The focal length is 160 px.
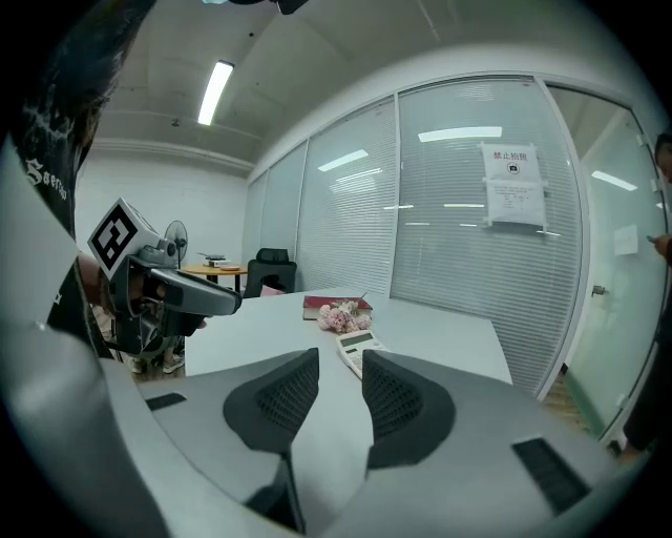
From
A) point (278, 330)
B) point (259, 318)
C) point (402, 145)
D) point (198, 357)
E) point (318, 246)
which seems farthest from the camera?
point (318, 246)

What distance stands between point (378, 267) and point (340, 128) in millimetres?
1484

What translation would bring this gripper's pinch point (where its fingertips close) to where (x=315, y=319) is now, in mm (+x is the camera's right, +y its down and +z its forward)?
(-78, 135, 487)

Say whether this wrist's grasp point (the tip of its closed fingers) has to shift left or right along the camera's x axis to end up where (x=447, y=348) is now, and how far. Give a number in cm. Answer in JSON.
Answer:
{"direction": "right", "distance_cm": 35.7}

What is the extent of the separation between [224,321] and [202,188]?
3.844 m

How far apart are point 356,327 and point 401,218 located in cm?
81.6

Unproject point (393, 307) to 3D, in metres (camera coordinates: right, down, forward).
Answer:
(0.304, 0.197, 0.830)

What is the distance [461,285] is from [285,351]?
92.3cm

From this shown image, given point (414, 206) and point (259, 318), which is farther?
point (414, 206)

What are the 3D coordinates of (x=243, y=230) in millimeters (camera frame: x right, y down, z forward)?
(-2113, -910, 3182)

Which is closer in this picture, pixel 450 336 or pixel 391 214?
pixel 450 336

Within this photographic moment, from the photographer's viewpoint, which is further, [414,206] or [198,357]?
[414,206]

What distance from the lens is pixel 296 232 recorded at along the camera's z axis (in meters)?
1.745

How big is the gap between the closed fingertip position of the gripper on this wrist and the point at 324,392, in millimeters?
236

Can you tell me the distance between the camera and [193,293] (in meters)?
0.124

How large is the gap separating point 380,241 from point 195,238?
11.983 ft

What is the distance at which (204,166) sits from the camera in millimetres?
2515

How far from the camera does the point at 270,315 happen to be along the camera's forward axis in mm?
585

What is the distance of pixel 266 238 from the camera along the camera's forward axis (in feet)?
7.608

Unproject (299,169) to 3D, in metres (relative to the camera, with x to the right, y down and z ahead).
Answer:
(-0.471, -1.266, 1.749)

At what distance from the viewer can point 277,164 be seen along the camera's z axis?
216.2cm

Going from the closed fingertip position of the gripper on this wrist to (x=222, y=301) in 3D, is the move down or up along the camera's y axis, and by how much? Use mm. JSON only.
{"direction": "up", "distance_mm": 21}

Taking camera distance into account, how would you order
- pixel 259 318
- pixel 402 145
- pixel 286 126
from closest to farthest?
pixel 259 318 → pixel 402 145 → pixel 286 126

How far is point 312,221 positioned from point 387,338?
4.527 ft

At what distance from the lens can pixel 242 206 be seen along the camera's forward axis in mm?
3189

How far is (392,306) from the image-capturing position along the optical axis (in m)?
0.839

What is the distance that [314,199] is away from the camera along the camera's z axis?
1555 millimetres
